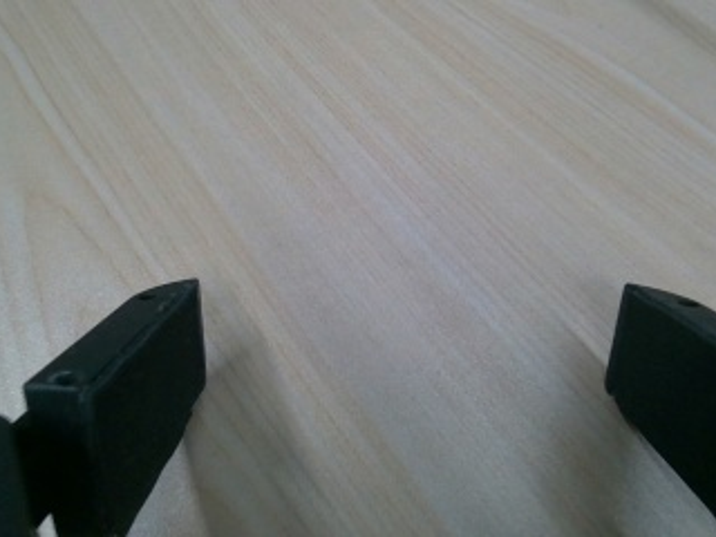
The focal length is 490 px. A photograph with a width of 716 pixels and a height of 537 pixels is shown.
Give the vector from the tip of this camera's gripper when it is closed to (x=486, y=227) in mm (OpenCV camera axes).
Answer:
(23, -19, 7)

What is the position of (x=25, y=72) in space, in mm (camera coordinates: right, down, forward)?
(-100, -59, 145)

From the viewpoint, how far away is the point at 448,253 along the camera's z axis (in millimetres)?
115

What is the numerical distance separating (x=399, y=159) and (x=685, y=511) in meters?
0.097

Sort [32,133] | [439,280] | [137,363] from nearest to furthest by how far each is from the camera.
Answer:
1. [137,363]
2. [439,280]
3. [32,133]

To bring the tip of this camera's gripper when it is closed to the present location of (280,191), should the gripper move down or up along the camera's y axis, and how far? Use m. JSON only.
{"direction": "up", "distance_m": 0.028}

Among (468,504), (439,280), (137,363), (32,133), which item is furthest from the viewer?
(32,133)

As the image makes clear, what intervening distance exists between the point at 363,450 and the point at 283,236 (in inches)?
2.08

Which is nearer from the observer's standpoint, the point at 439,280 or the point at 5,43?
the point at 439,280

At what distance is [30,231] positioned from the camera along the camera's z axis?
11.8 centimetres

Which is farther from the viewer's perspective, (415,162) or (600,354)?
(415,162)

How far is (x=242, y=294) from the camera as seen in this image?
4.34 inches

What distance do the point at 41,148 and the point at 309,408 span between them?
0.102 m

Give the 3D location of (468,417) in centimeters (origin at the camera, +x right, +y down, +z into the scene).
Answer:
(2.2, 3.0, 9.7)

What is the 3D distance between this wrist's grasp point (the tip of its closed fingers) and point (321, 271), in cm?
1.9

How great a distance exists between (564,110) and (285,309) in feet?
0.318

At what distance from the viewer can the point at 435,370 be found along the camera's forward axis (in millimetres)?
102

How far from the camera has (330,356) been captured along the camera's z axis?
0.339ft

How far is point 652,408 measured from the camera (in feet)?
0.256

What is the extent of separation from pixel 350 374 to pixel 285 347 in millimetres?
15

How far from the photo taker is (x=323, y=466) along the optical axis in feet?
0.305

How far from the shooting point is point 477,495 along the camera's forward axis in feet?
0.297

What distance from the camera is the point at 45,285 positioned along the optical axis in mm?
111

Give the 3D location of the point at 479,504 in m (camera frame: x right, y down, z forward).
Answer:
(0.023, 0.044, 0.090)

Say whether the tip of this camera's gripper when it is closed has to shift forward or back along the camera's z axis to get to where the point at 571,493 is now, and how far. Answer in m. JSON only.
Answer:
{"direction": "back", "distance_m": 0.021}

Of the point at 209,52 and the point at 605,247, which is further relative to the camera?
the point at 209,52
